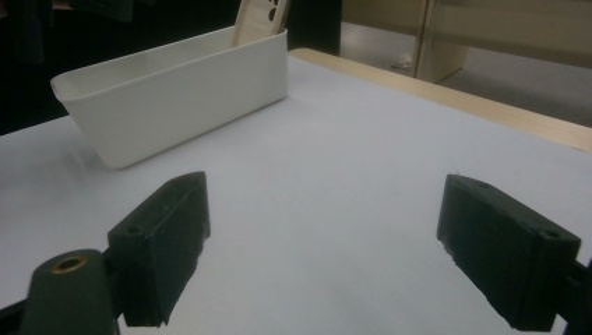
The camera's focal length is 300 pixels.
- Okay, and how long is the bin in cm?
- around 25.7 cm
